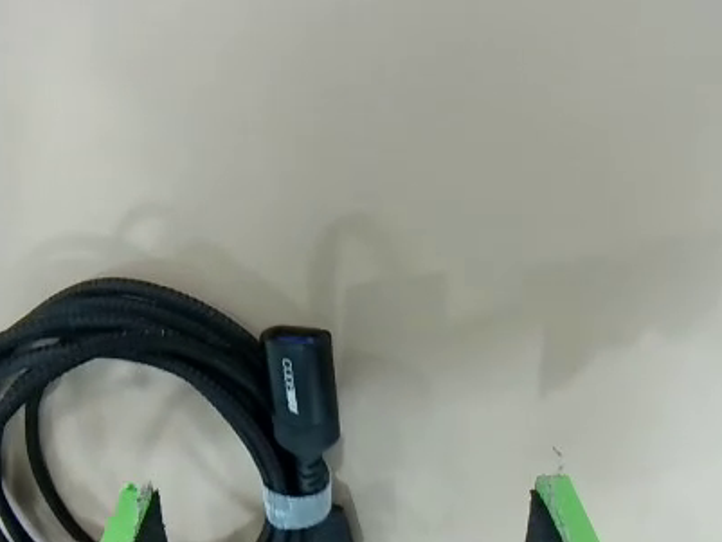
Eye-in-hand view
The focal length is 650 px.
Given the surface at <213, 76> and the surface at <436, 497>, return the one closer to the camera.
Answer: The surface at <213, 76>
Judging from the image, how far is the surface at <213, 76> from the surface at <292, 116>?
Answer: 2.3 centimetres
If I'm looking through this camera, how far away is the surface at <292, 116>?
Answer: 16.2 centimetres
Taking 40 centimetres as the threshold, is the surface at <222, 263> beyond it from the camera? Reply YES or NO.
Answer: NO
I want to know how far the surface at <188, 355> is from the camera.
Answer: 15.9 centimetres
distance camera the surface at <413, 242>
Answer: 17.0 centimetres
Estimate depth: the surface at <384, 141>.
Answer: 16.3 centimetres
